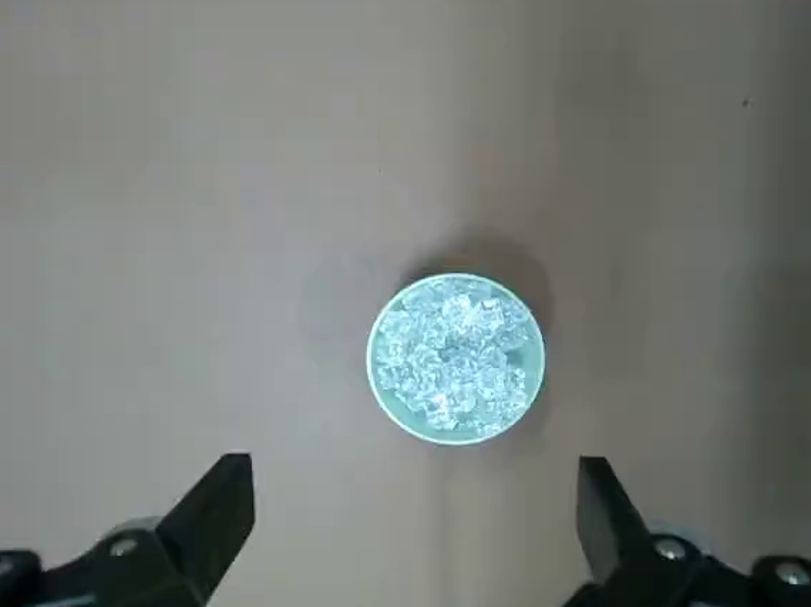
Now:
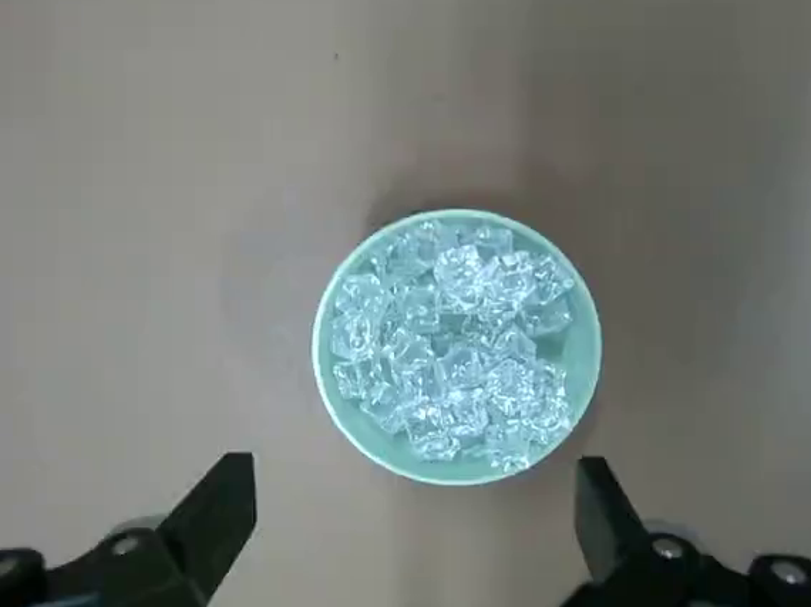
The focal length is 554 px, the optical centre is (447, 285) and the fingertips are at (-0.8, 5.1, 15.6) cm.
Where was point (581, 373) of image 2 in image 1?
[533, 374]
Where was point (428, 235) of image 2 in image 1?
[439, 288]
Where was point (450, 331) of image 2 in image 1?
[451, 347]
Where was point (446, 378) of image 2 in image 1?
[449, 376]
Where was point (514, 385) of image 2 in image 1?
[492, 381]
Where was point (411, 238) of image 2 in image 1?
[428, 289]
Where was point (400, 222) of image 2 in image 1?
[422, 280]
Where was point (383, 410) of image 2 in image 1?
[409, 396]
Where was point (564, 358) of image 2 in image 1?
[523, 364]
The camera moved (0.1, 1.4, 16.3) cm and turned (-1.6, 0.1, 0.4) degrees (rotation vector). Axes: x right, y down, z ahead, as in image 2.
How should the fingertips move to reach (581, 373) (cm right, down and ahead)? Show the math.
Match in image 1: (533, 374)
Lens distortion: small
Without the rotation = (533, 374) rotated by (1.6, -0.1, -0.4) degrees = (532, 358)
Shift in x = 532 - 581 = -49 px
Pixels from centre = 532 - 447 = 85 px
Depth = (focal length * move right - pixels from centre * move ahead) / shift = (554 * 0.1 - 85 * 16.3) / (-49) = (55.4 - 1385.5) / (-49) = -1330.1 / (-49) = 27.1 cm
Right of the camera = (x - centre x) * depth / focal length = (581 - 447) * 27.1 / 554 = 6.6 cm
Down from the camera = (y - centre y) * depth / focal length = (373 - 285) * 27.1 / 554 = 4.3 cm
Offset = (right, down, depth) - fingertips = (6.6, 4.3, 27.1) - (-0.8, 5.1, 15.6) = (7.4, -0.8, 11.5) cm
Would closing now pinch that exact spot? no
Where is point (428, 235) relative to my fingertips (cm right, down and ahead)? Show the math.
Match in image 1: (439, 288)
Lens distortion: small
Without the rotation = (439, 288) rotated by (1.6, -0.1, -0.4) degrees = (438, 273)
Shift in y = 273 - 235 = 38 px
Pixels from centre = 273 - 285 = -12 px
Depth = (focal length * move down - pixels from centre * move ahead) / shift = (554 * 1.4 - (-12) * 16.3) / 38 = (775.6 - (-195.6)) / 38 = 971.2 / 38 = 25.6 cm
Right of the camera = (x - centre x) * depth / focal length = (428 - 447) * 25.6 / 554 = -0.9 cm
Down from the camera = (y - centre y) * depth / focal length = (235 - 285) * 25.6 / 554 = -2.3 cm
Offset = (right, down, depth) - fingertips = (-0.9, -2.3, 25.6) - (-0.8, 5.1, 15.6) = (-0.1, -7.4, 10.0) cm
Would closing now pinch that exact spot? no
